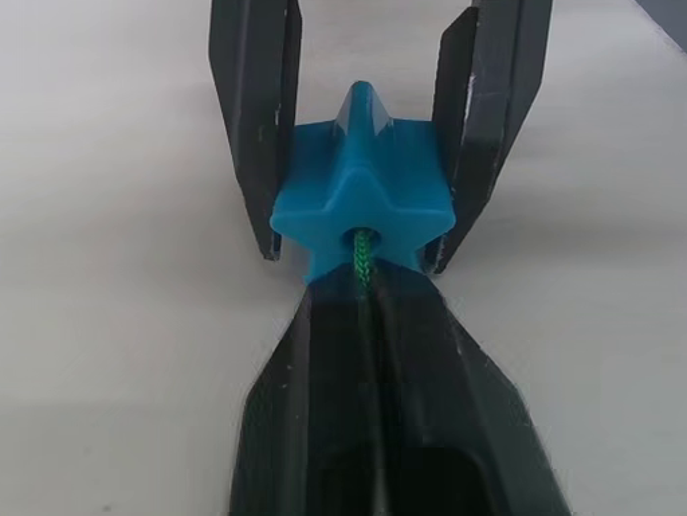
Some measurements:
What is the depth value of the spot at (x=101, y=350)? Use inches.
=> It's about 3.9 in away.
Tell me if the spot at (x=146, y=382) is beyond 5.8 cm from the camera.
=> yes
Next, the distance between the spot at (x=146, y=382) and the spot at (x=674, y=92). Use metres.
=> Around 0.159 m, point to point.
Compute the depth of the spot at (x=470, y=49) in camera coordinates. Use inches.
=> It's roughly 3.5 in from the lens.
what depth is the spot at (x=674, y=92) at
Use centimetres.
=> The spot at (x=674, y=92) sits about 15.3 cm away.
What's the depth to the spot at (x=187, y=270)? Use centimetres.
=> About 11.1 cm from the camera.
